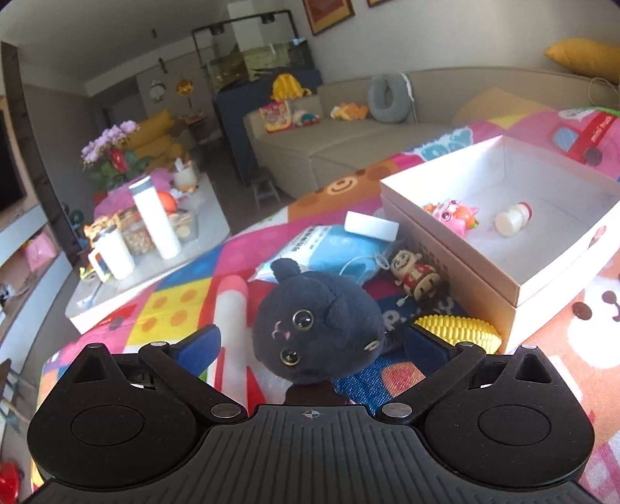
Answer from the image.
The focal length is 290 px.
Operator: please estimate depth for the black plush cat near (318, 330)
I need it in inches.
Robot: ~5.2 inches
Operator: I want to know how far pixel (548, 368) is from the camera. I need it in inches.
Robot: ~2.4 inches
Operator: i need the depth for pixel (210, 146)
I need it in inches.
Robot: ~142.4 inches
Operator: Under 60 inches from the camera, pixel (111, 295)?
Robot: yep
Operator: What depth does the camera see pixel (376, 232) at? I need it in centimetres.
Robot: ~24.5 centimetres
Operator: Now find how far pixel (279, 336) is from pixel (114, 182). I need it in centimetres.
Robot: ~155.1 centimetres
